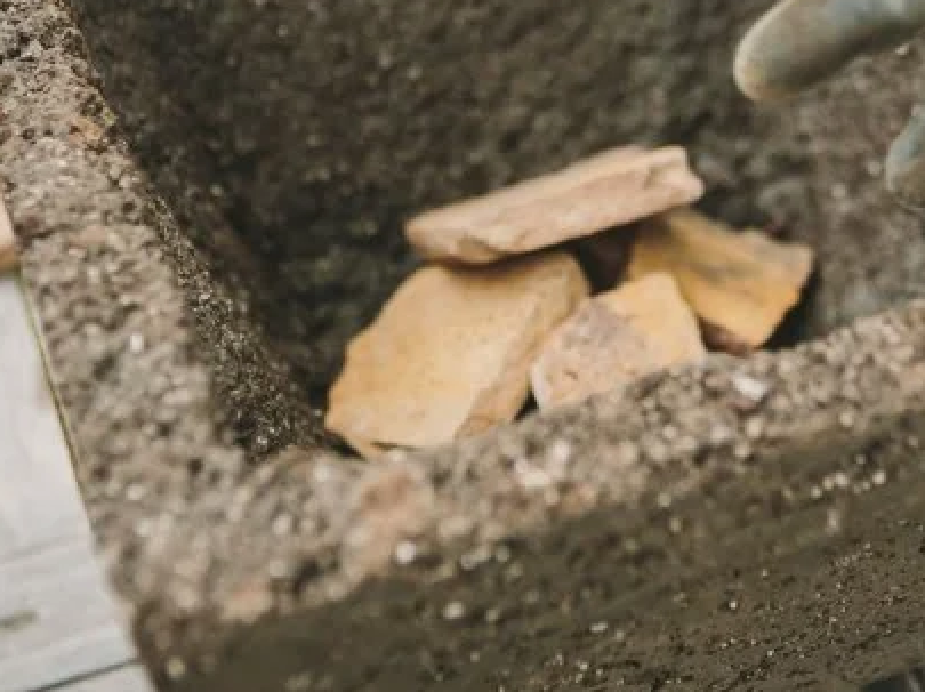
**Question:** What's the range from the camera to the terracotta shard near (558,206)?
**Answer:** approx. 24.5 in

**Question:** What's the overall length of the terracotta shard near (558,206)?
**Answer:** approx. 3.1 in

